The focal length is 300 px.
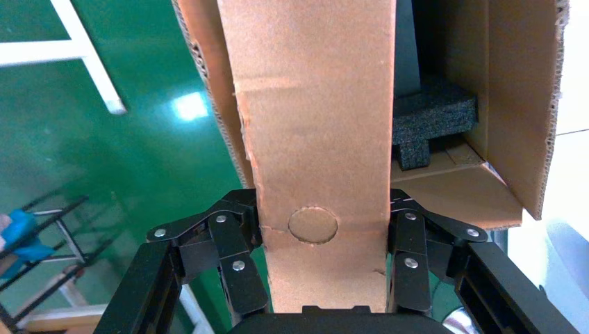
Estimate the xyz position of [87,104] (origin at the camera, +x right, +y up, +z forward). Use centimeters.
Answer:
(-80.5, 25.6, 116.4)

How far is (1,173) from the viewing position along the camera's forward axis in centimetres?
139.9

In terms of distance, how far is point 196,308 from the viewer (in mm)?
1461

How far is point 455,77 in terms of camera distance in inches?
17.96

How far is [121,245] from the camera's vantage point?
5.095 feet

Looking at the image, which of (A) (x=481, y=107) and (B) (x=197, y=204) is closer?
(A) (x=481, y=107)

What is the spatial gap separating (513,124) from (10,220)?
1.732 metres

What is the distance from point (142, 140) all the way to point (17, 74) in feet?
1.679

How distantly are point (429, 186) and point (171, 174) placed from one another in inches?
44.42

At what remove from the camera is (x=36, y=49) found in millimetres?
892

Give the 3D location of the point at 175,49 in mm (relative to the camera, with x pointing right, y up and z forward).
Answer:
(-406, 412, 1018)

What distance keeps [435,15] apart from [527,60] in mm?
280

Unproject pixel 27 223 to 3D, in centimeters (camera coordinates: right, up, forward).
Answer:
(-113.1, -22.1, 126.5)

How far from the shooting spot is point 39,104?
46.88 inches

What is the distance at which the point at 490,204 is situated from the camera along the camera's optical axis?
335 mm

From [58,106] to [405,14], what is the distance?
132.8 centimetres

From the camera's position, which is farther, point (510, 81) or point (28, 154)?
point (28, 154)

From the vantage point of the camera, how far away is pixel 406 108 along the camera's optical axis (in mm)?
430

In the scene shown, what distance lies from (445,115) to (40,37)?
133.3 centimetres

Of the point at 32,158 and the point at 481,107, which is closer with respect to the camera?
the point at 481,107

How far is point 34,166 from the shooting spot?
135.5 cm
